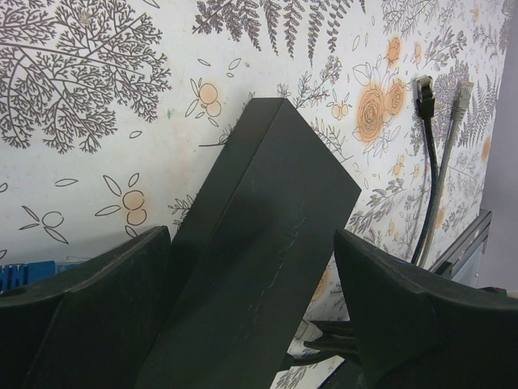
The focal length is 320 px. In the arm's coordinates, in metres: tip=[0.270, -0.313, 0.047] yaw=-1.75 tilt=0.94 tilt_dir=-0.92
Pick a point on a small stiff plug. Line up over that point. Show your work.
Small stiff plug: at (425, 101)
Going straight down, the gripper lands at: (247, 235)
Offset right in the image ~ 0.231 m
Offset up in the image ~ 0.070 m
Image right, in the arm's axes = (cos(yaw), sin(yaw)) = (cos(-1.75), sin(-1.75)) = (-0.178, -0.984)
Image up, in the arm's axes = (-sin(yaw), cos(yaw)) = (0.984, -0.178)
Move = offset right * image right + offset up * image up = 0.231 * (-0.178, -0.984) + 0.070 * (0.984, -0.178) = (0.028, -0.240) m
New position = tip + move = (0.270, -0.313) + (0.028, -0.240) = (0.298, -0.553) m
Distance to move = sqrt(0.028**2 + (-0.240)**2) = 0.242 m
Lined up already (within 0.02 m)? 0.242 >= 0.02, so no
